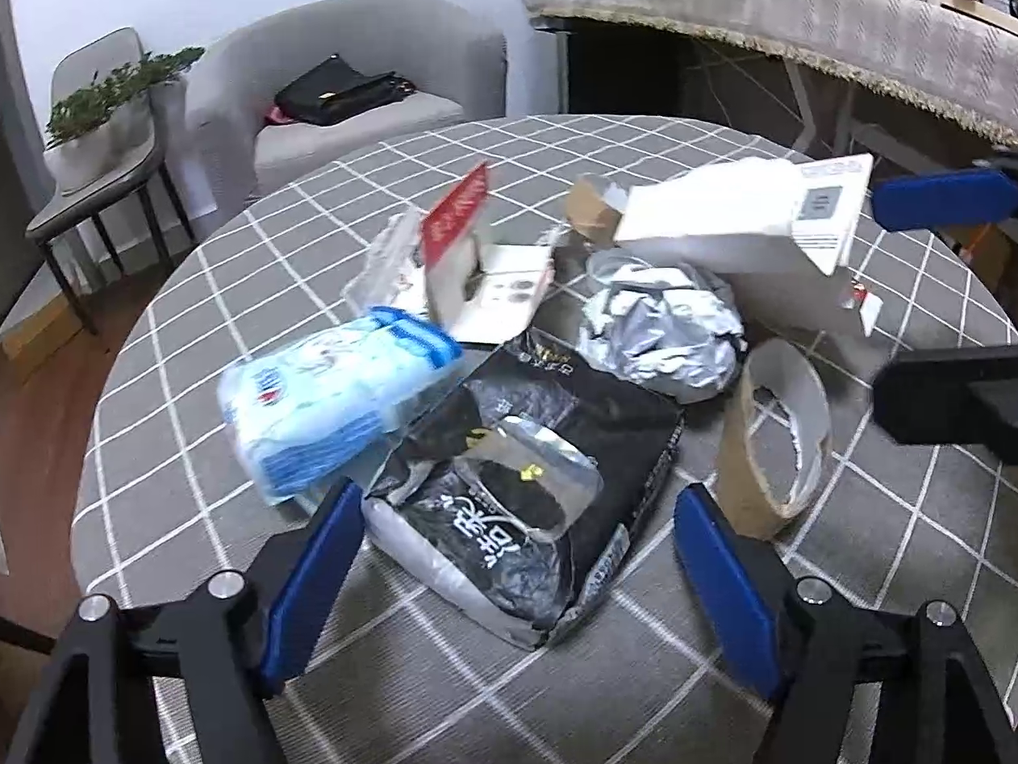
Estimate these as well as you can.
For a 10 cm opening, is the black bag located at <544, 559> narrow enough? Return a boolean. True
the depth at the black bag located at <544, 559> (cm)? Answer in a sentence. The image puts the black bag located at <544, 559> at a depth of 9.9 cm.
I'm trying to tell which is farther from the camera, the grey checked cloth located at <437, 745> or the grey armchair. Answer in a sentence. Of the grey checked cloth located at <437, 745> and the grey armchair, the camera is farther from the grey armchair.
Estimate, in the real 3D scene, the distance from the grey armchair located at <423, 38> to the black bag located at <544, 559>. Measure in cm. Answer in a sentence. Going straight from the grey armchair located at <423, 38> to the black bag located at <544, 559> covers 128.5 cm.
